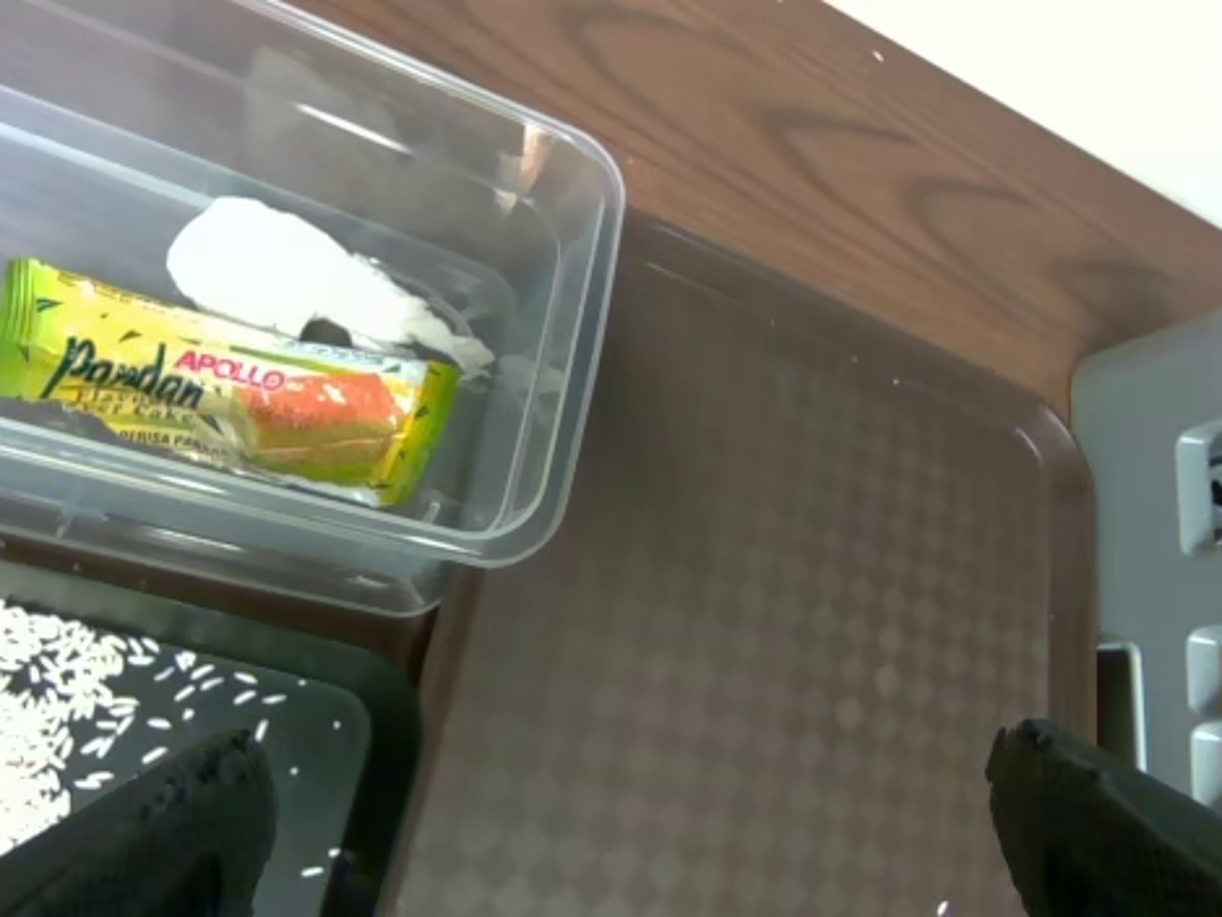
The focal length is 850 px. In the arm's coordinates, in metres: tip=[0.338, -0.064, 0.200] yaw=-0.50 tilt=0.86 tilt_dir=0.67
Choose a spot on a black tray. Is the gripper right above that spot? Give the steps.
Black tray: pixel (350, 756)
Going straight down, the gripper lands at: (366, 752)
Gap right in the picture ≈ -0.005 m
Gap up in the picture ≈ -0.002 m
Picture right, in the arm's axes = (cos(yaw), sin(yaw)) = (cos(-0.50), sin(-0.50)) = (0.878, -0.479)
Picture up, in the arm's axes = (-sin(yaw), cos(yaw)) = (0.479, 0.878)
Move = gap right * picture right + gap up * picture up = -0.005 * (0.878, -0.479) + (-0.002) * (0.479, 0.878) = (-0.005, 0.001) m
Target = tip + move = (0.338, -0.064) + (-0.005, 0.001) = (0.333, -0.063) m
Distance to move = sqrt((-0.005)^2 + 0.001^2) = 0.005 m
Lined up (within 0.02 m)? 0.005 < 0.02, so yes
